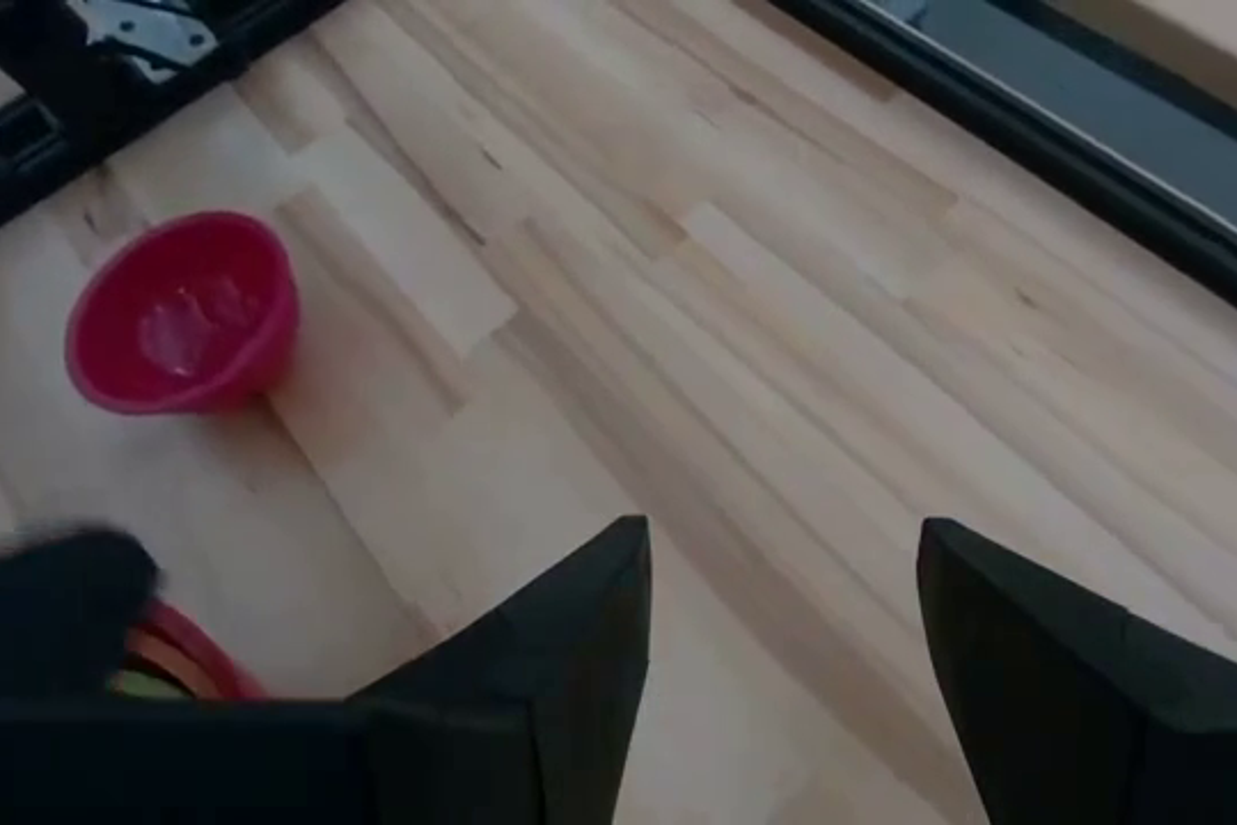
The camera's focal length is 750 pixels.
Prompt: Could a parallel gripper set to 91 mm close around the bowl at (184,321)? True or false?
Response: false

